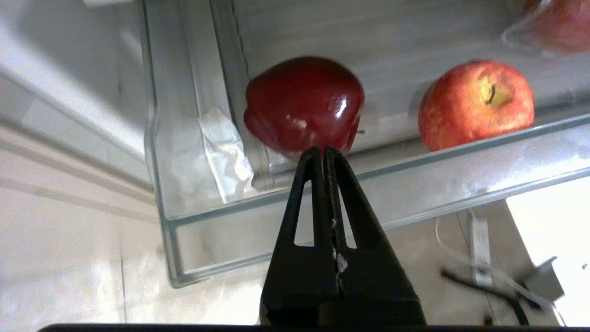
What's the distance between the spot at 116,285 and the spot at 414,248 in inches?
40.8
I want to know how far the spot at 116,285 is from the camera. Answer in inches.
39.7
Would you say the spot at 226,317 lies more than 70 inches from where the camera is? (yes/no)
No.
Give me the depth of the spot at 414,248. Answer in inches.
42.1
